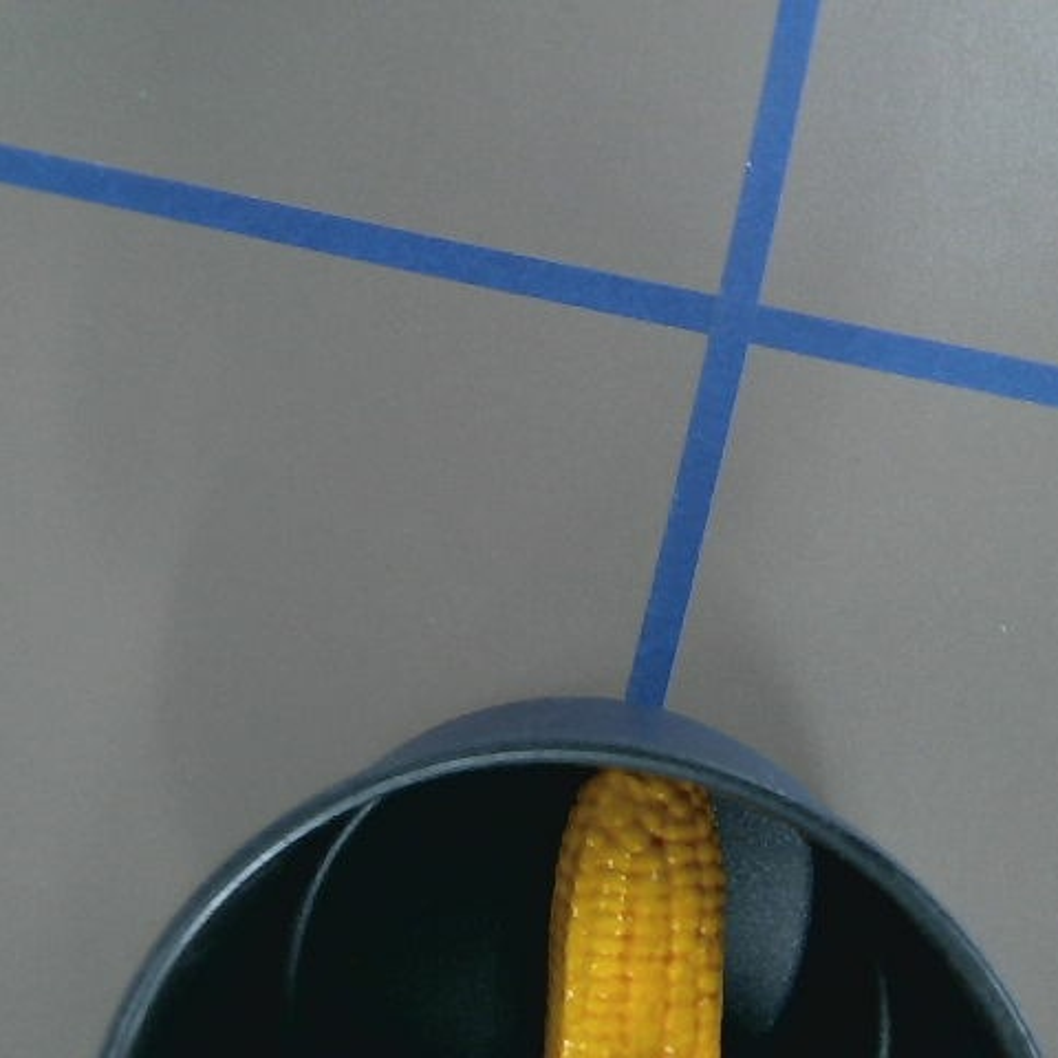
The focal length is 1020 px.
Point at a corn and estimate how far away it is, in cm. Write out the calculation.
Pixel: (638, 902)
Opposite edges: (552, 912), (722, 918)
Apparent span = √((722 − 552)² + (918 − 912)²) = 170 px
Physical span ≈ 3.7 cm
Depth = focal length × physical span ÷ apparent span = 1020 × 3.7 ÷ 170 = 22.2 cm
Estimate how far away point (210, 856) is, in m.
0.266
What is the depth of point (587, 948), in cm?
21.8
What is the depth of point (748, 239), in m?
0.256
